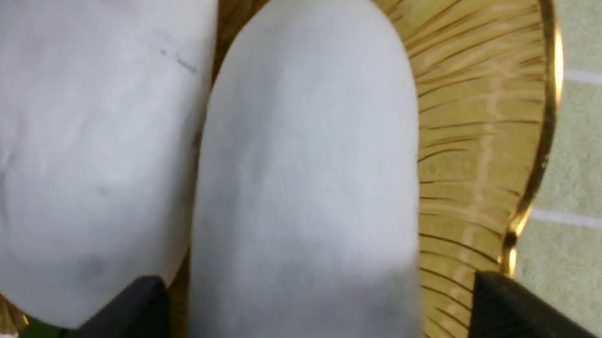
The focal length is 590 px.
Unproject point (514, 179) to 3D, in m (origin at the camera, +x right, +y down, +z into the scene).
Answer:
(0.049, 0.002, 0.137)

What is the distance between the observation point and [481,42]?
138 millimetres

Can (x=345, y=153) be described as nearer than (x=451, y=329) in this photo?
Yes

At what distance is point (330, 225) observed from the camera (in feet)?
0.346

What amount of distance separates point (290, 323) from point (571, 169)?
100mm

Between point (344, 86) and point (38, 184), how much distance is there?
0.059m

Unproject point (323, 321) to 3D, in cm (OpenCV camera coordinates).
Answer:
(0.4, 2.8, 10.7)

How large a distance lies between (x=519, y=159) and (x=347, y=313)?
0.058 meters

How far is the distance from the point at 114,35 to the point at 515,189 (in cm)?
9.3

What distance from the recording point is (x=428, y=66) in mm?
147

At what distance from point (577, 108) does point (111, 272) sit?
0.127 metres

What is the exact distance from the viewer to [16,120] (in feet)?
0.350

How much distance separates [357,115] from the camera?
0.104 m

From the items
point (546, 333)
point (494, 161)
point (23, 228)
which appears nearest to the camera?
point (546, 333)

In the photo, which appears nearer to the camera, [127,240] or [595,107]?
[127,240]

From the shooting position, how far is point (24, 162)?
0.108 m

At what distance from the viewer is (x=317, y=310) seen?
107mm

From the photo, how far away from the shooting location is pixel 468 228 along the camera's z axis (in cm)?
14.4

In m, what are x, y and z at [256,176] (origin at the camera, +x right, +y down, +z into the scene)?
(-0.008, 0.001, 0.100)

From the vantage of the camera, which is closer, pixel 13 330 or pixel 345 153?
pixel 345 153

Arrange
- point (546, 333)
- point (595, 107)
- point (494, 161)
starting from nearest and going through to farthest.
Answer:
point (546, 333), point (494, 161), point (595, 107)

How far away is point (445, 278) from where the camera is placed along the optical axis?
148 millimetres
